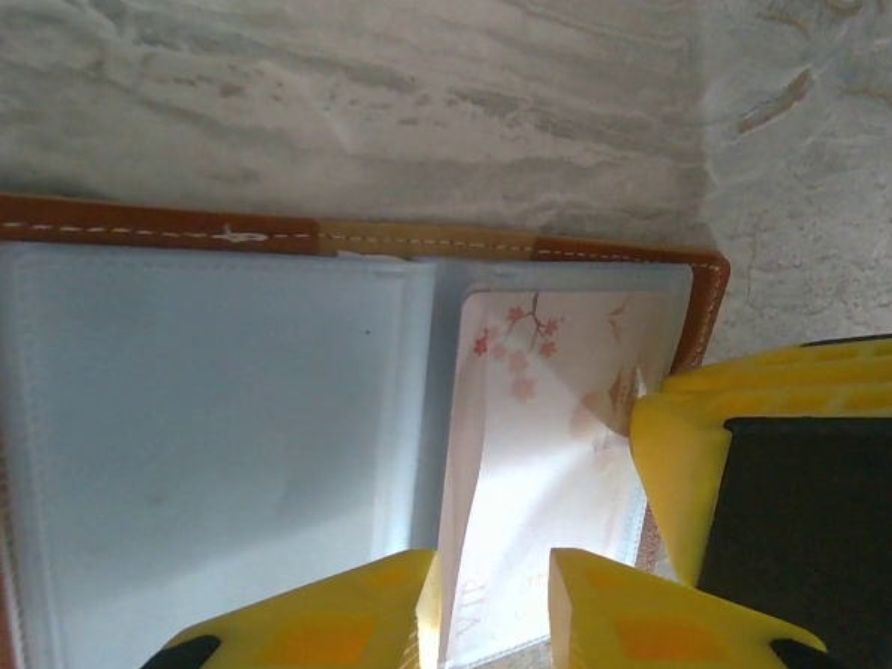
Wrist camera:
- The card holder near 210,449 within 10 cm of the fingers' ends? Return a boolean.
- True
